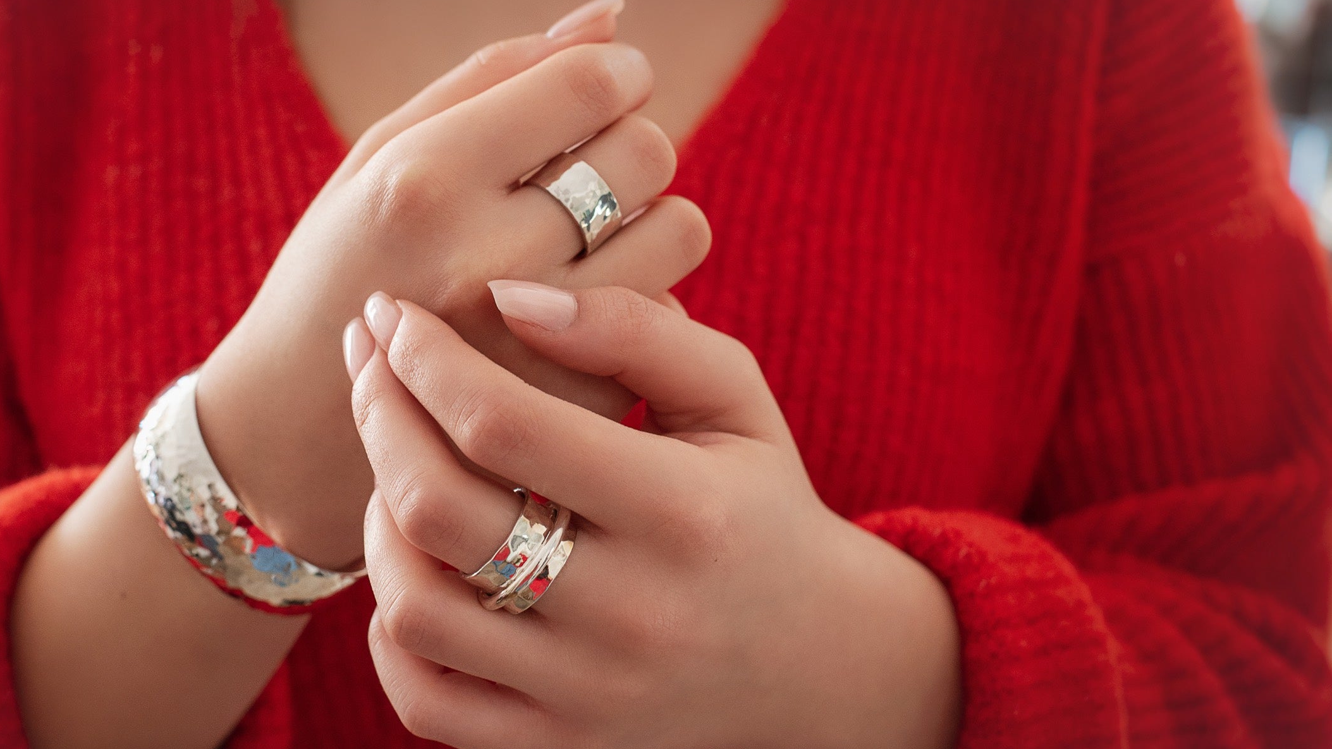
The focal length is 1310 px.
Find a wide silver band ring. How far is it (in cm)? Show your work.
Position in the image: (536, 567)
Opposite edges: (504, 608), (572, 512)
Apparent span = sqrt((572 - 504)^2 + (608 - 512)^2) = 118 px
True span: about 2.1 cm
Depth = focal length * true span / apparent span = 1310 * 2.1 / 118 = 23.3 cm
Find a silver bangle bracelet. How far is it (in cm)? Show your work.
Position in the image: (217, 514)
Opposite edges: (143, 417), (298, 612)
Apparent span = sqrt((298 - 143)^2 + (612 - 417)^2) = 249 px
True span: about 5.1 cm
Depth = focal length * true span / apparent span = 1310 * 5.1 / 249 = 26.8 cm
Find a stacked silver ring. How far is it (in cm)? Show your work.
Position in the image: (526, 558)
Opposite edges: (491, 608), (562, 508)
Apparent span = sqrt((562 - 491)^2 + (608 - 508)^2) = 123 px
True span: about 2.2 cm
Depth = focal length * true span / apparent span = 1310 * 2.2 / 123 = 23.4 cm
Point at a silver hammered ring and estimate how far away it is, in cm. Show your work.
Position in the image: (515, 545)
Opposite edges: (483, 590), (546, 505)
Apparent span = sqrt((546 - 483)^2 + (590 - 505)^2) = 106 px
True span: about 1.9 cm
Depth = focal length * true span / apparent span = 1310 * 1.9 / 106 = 23.5 cm
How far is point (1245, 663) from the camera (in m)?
0.345
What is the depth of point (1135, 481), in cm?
36.5
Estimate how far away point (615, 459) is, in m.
0.227
